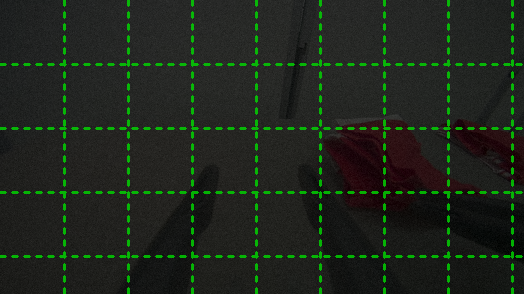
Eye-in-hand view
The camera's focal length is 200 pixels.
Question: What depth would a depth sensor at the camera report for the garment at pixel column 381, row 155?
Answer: About 20.6 centimetres

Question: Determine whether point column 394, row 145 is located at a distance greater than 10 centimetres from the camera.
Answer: Yes

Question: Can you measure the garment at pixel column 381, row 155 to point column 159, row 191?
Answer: About 24.5 centimetres

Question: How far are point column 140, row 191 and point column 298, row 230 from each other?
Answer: About 18.0 centimetres

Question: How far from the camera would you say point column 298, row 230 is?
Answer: About 20.0 centimetres

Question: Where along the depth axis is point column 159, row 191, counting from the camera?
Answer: About 22.9 centimetres

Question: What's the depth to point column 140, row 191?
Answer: About 22.7 centimetres

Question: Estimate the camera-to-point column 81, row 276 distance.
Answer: About 15.1 centimetres

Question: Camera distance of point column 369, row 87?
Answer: About 76.9 centimetres

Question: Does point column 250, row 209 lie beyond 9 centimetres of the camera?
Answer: Yes

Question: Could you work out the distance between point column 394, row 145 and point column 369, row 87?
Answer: About 65.7 centimetres

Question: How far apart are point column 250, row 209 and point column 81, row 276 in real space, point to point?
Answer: About 15.1 centimetres

